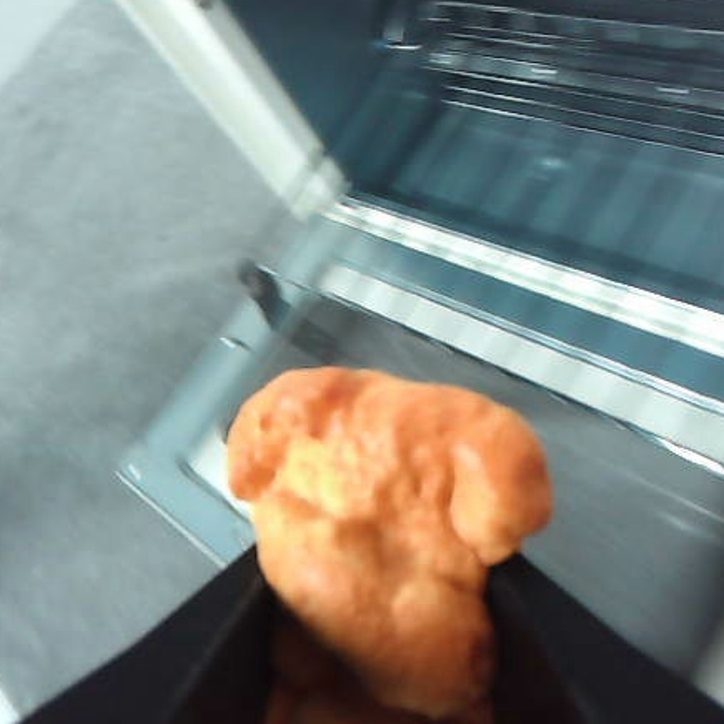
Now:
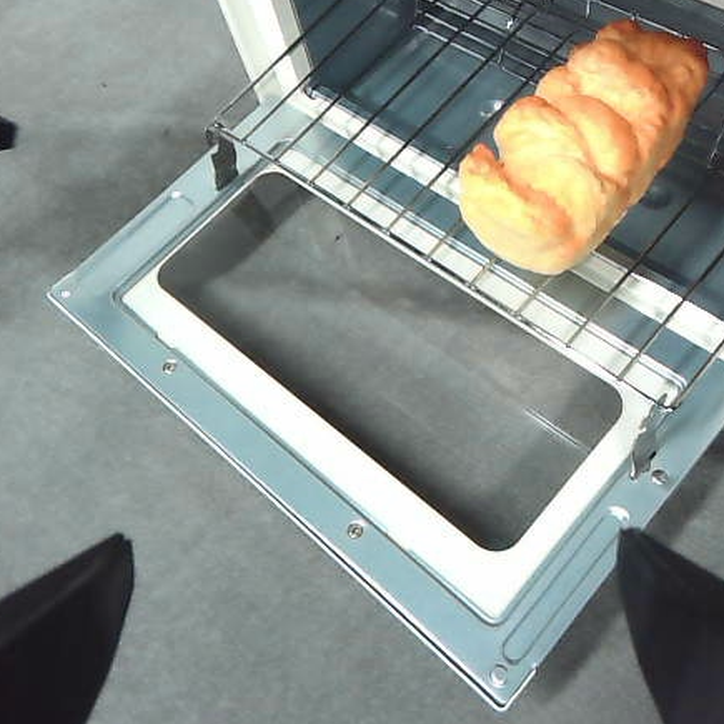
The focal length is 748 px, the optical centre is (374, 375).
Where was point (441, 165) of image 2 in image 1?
[503, 248]
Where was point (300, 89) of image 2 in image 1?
[337, 201]
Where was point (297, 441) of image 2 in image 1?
hidden
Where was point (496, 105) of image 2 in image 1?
[554, 163]
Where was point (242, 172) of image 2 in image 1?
[292, 303]
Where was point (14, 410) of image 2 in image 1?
[110, 598]
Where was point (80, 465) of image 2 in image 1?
hidden
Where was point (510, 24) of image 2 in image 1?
[551, 73]
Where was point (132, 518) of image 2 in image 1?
hidden
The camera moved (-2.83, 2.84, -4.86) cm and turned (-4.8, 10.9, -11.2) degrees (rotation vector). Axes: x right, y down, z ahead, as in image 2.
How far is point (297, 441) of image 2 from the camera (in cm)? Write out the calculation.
Match in image 1: hidden, so can't triangulate
Depth ≈ 33.5 cm
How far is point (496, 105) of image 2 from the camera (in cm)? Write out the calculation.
Match in image 1: (554, 163)
Lens distortion: small
Without the rotation = (554, 163) rotated by (4.8, -10.9, 11.2) degrees = (455, 127)
Parallax in x = 455 - 496 = -41 px
Pixels from centre = 455 - 374 = 81 px
Depth = (focal length · move right - pixels from centre · move ahead) / parallax = (748 · (-2.83) - 81 · (-4.86)) / (-41) = (-2116.84 - (-393.66)) / (-41) = -1723.18 / (-41) = 42.0 cm
